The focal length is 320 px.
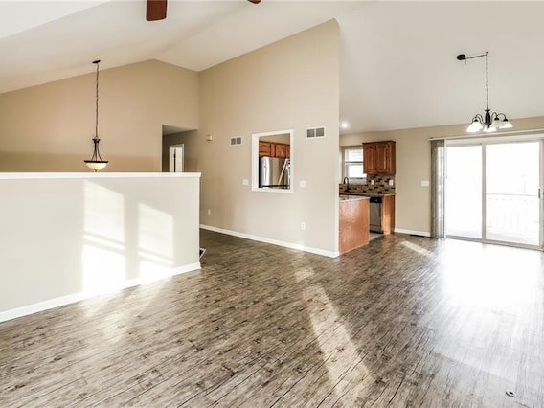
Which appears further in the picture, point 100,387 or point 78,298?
point 78,298

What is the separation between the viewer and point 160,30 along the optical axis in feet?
13.9

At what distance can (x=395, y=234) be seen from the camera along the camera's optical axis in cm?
756

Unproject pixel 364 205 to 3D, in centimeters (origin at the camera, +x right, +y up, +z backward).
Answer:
(184, -3, -632)

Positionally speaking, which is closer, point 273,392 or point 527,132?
point 273,392

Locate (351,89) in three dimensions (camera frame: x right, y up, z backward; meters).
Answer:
(1.59, 2.30, -6.37)

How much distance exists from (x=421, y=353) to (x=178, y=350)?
186 cm

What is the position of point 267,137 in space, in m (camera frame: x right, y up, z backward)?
(-0.10, 1.53, -7.27)

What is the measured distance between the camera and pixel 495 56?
185 inches

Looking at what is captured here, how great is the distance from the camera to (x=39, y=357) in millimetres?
2305

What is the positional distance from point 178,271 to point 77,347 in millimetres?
1860

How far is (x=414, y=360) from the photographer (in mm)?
2326

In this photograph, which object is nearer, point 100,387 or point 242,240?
point 100,387

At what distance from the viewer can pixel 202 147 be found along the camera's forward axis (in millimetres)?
7675

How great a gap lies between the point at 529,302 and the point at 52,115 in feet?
24.4

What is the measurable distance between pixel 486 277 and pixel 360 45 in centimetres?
398

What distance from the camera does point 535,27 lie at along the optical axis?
4.09 m

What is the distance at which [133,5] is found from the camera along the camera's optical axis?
2985mm

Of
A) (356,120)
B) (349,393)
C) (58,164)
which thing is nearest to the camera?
(349,393)

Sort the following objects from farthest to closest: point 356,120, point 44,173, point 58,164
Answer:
point 356,120, point 58,164, point 44,173

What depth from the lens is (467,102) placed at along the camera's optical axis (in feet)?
19.3

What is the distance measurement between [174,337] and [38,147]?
4.72 m

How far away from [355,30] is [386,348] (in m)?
4.60
